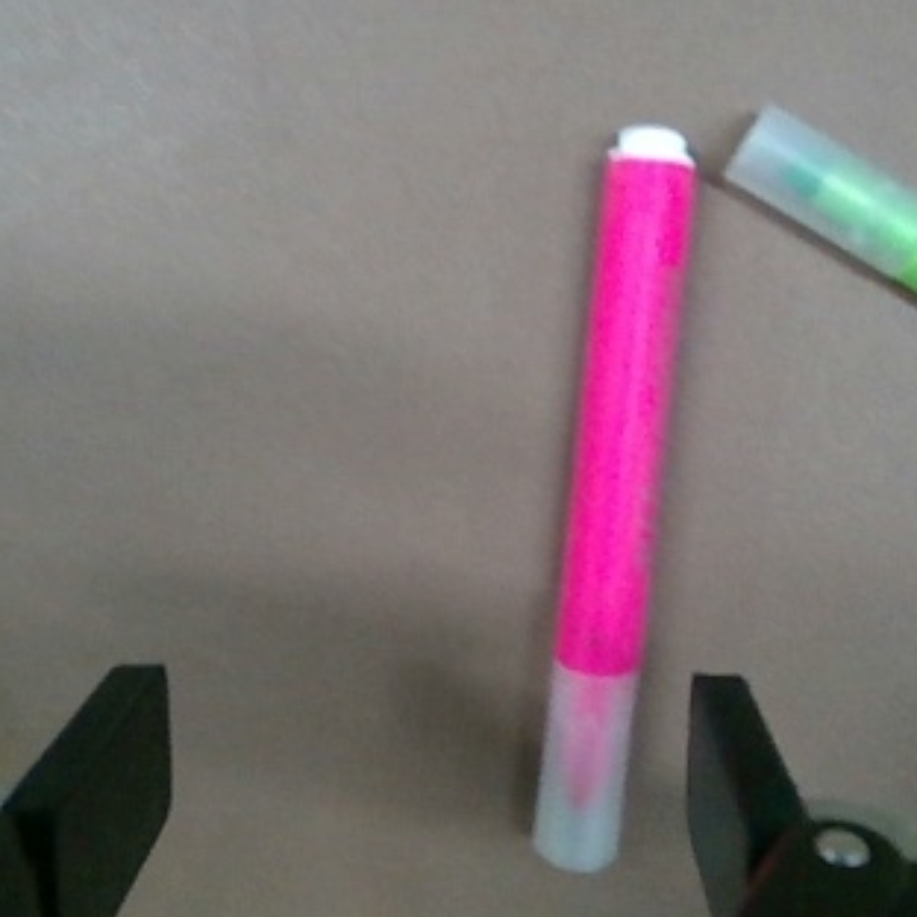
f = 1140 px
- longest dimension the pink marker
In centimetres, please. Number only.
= 13.8
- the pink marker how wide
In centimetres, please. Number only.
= 1.6
